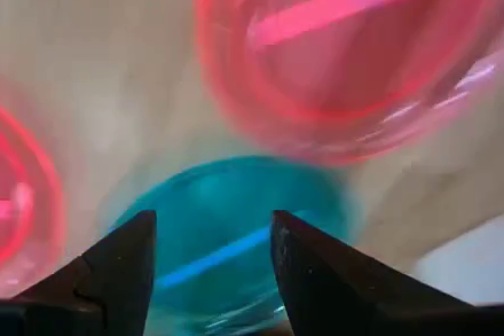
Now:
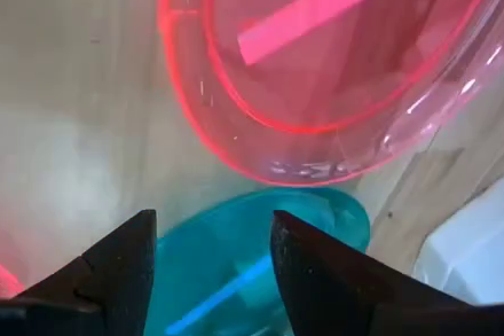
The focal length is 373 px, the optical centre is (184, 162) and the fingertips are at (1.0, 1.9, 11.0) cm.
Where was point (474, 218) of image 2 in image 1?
[470, 246]
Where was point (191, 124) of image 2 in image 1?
[212, 91]
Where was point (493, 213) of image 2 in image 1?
[488, 244]
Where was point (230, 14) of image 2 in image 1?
[252, 5]
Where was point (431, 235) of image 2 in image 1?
[427, 255]
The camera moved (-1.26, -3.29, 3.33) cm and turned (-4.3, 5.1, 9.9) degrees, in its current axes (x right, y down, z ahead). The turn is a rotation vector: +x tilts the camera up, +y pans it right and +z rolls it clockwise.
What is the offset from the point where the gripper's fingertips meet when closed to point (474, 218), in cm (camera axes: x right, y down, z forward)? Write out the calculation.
In image 1: (470, 246)
Lens distortion: small
With the camera's turn undone = (470, 246) rotated by (4.3, -5.1, -9.9) degrees = (425, 169)
Parallax in x = 425 - 474 = -49 px
Pixels from centre = 425 - 184 = 241 px
Depth = (focal length × move right - pixels from centre × move ahead) / parallax = (373 × (-1.26) - 241 × 3.33) / (-49) = (-469.98 - 802.53) / (-49) = -1272.51 / (-49) = 26.0 cm
Right of the camera ≈ 20.6 cm
Down from the camera ≈ 3.9 cm
From the fingertips = (right, down, depth) - fingertips = (20.6, 3.9, 26.0) - (1.0, 1.9, 11.0) = (19.6, 2.0, 15.0) cm
Is that point where the fingertips would close? no
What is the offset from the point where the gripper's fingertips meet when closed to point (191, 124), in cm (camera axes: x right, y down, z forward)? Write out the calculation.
In image 1: (212, 91)
Lens distortion: small
With the camera's turn undone = (212, 91) rotated by (4.3, -5.1, -9.9) degrees = (164, 61)
Parallax in y = 61 - 124 = -63 px
Pixels from centre = 61 - 162 = -101 px
Depth = (focal length × move down - pixels from centre × move ahead) / parallax = (373 × (-3.29) - (-101) × 3.33) / (-63) = (-1227.17 - (-336.33)) / (-63) = -890.84 / (-63) = 14.1 cm
Right of the camera = (x - centre x) × depth / focal length = (191 - 184) × 14.1 / 373 = 0.3 cm
Down from the camera = (y - centre y) × depth / focal length = (124 - 162) × 14.1 / 373 = -1.4 cm
From the fingertips = (right, down, depth) - fingertips = (0.3, -1.4, 14.1) - (1.0, 1.9, 11.0) = (-0.7, -3.3, 3.1) cm
Is that point where the fingertips would close? no
